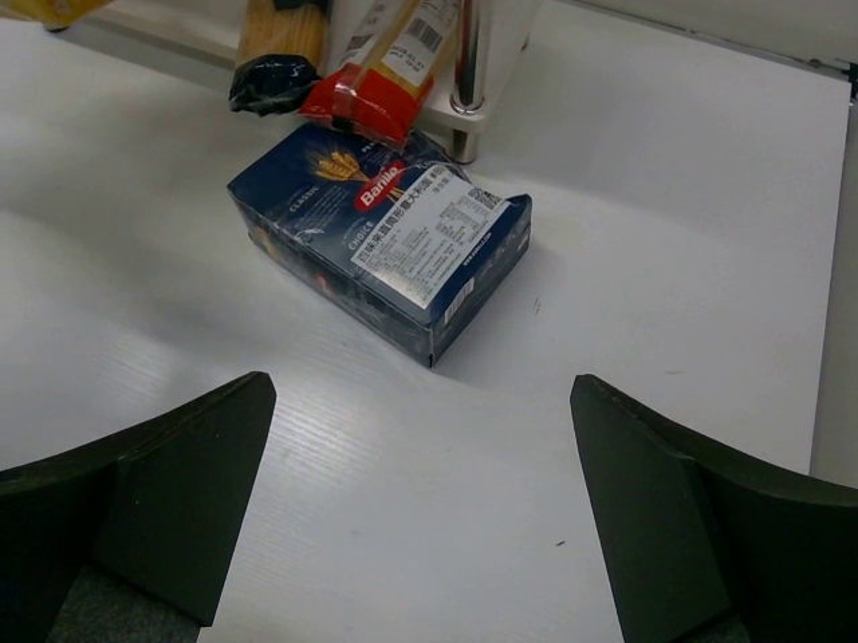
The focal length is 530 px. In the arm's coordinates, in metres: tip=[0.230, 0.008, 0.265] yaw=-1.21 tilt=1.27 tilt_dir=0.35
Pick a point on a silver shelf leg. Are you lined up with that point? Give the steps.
Silver shelf leg: pixel (469, 40)
Going straight down, the gripper lands at: (428, 479)
Gap right in the image ~ 0.028 m
Gap up in the image ~ 0.286 m
Image right, in the arm's axes = (cos(yaw), sin(yaw)) = (cos(-1.21), sin(-1.21)) = (0.353, -0.936)
Image up, in the arm's axes = (-sin(yaw), cos(yaw)) = (0.936, 0.353)
Move = gap right * image right + gap up * image up = 0.028 * (0.353, -0.936) + 0.286 * (0.936, 0.353) = (0.278, 0.075) m
Target = tip + move = (0.230, 0.008) + (0.278, 0.075) = (0.508, 0.083) m
Length of the move = sqrt(0.278**2 + 0.075**2) = 0.288 m
Lined up (within 0.02 m)? 0.288 >= 0.02, so no
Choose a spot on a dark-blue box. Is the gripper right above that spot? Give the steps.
Dark-blue box: pixel (389, 231)
Going straight down, the gripper lands at: (428, 479)
Gap right in the image ~ -0.029 m
Gap up in the image ~ 0.159 m
Image right, in the arm's axes = (cos(yaw), sin(yaw)) = (cos(-1.21), sin(-1.21)) = (0.353, -0.936)
Image up, in the arm's axes = (-sin(yaw), cos(yaw)) = (0.936, 0.353)
Move = gap right * image right + gap up * image up = -0.029 * (0.353, -0.936) + 0.159 * (0.936, 0.353) = (0.139, 0.083) m
Target = tip + move = (0.230, 0.008) + (0.139, 0.083) = (0.369, 0.091) m
Length of the move = sqrt(0.139**2 + 0.083**2) = 0.162 m
Lined up (within 0.02 m)? 0.162 >= 0.02, so no
